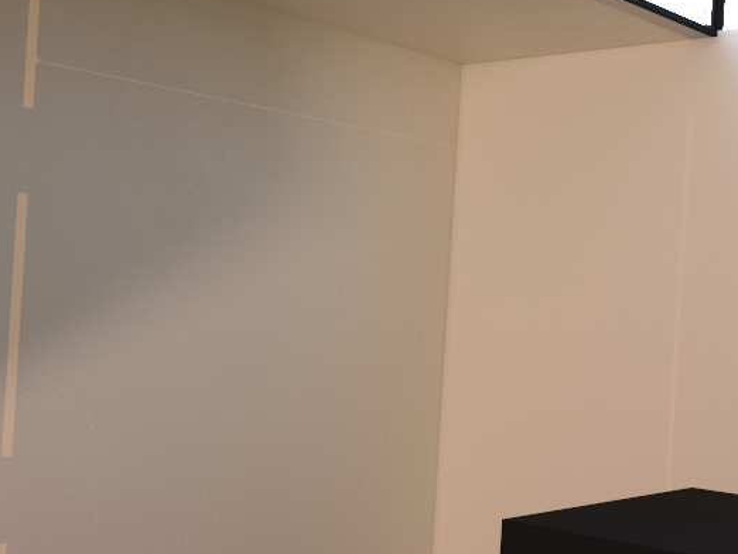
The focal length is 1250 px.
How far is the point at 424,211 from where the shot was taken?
3.76 metres

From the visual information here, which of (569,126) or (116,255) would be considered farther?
(569,126)

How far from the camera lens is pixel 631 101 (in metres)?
3.53

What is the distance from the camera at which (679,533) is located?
236 cm

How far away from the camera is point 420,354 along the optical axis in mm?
3771

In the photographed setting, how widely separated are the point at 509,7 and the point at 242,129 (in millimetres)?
726

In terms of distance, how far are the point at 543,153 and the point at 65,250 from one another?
60.5 inches

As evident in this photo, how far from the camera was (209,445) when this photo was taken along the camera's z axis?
10.2 feet

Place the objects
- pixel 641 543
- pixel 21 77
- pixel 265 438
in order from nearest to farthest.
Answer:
pixel 641 543 < pixel 21 77 < pixel 265 438

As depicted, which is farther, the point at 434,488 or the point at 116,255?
the point at 434,488

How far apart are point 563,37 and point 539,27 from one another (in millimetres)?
136

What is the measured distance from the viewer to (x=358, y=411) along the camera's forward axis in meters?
3.56

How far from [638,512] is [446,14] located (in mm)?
1367

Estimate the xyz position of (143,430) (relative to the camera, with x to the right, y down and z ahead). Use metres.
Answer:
(-0.54, 0.37, 2.94)

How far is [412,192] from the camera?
371 centimetres

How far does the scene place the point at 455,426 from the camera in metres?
3.83

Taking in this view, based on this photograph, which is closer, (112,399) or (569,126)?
(112,399)

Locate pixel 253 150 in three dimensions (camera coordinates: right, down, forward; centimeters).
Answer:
(-30, -32, 320)

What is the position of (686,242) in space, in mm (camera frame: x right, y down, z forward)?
(835, -91, 3394)

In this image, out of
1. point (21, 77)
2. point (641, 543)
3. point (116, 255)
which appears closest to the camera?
point (641, 543)

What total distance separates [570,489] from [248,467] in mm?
953

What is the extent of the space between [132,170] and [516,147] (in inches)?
51.7

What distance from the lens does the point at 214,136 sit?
3092 mm
